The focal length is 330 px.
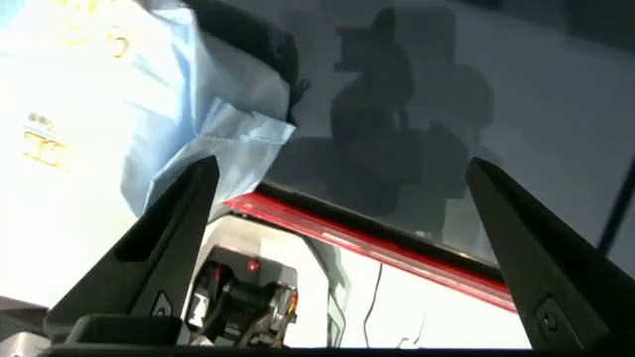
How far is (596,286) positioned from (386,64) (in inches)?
5.79

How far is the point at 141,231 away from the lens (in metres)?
0.09

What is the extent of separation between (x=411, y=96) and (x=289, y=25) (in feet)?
0.27

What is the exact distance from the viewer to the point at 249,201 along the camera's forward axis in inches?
8.14

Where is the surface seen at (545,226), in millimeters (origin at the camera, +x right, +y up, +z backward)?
(61, -13, -86)

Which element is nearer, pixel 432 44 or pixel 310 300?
pixel 432 44

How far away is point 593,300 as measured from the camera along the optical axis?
0.07 meters

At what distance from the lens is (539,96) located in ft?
0.58

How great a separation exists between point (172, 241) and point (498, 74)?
183mm

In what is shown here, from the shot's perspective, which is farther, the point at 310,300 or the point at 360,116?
the point at 310,300

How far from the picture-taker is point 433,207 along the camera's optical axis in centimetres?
18.3

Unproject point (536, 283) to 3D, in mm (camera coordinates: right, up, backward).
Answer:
(58, -28, -84)

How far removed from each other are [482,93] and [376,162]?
0.07m

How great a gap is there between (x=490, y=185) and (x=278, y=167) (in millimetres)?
119

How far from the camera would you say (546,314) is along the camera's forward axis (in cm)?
8.1

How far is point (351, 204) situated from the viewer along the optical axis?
191 mm

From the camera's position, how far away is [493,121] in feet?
0.59

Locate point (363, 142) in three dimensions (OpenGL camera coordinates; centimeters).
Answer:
(2.8, 2.1, -18.9)

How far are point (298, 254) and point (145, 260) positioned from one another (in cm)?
82.7

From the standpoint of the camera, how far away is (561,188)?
174mm
